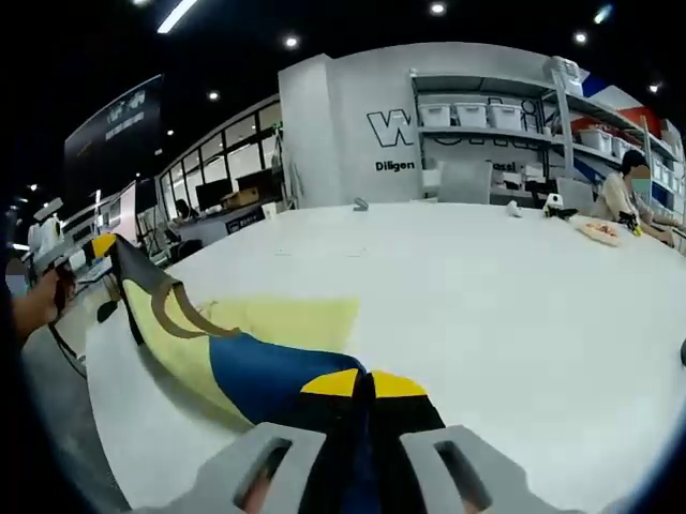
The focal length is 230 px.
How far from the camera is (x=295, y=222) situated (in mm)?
910

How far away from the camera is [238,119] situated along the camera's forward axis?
323.0 cm

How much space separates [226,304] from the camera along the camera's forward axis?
35.0 centimetres

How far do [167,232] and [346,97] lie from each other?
333.2 centimetres

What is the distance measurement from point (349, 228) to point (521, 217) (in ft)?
2.005

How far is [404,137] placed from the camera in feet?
7.467

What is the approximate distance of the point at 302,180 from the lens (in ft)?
8.716

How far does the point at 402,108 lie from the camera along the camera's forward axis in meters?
2.116

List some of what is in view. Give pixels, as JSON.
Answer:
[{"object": "shelves", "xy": [485, 134]}]

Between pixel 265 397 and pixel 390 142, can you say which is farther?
pixel 390 142

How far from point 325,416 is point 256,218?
2709 mm

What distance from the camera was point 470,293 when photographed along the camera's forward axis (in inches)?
11.86

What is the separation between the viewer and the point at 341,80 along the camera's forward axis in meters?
2.138

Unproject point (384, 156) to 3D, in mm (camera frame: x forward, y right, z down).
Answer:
(2465, 328, -1340)

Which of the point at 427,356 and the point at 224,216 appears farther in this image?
the point at 224,216

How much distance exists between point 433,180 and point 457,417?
6.688 feet

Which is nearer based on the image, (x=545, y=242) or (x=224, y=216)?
(x=545, y=242)

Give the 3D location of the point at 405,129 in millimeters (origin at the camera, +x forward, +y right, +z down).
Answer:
(2223, 566, -1621)
